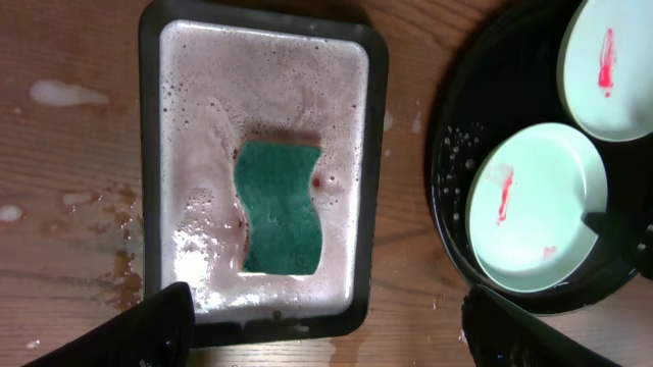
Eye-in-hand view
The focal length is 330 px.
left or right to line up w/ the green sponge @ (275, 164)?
left
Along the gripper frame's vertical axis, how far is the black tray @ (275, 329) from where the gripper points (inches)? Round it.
down: 7 inches
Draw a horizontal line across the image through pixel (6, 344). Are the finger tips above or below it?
above
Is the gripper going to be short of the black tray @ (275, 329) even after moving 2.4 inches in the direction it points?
yes
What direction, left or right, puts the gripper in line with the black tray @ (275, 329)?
left
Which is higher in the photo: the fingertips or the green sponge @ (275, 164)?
the green sponge @ (275, 164)
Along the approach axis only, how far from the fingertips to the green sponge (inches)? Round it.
about 7 inches
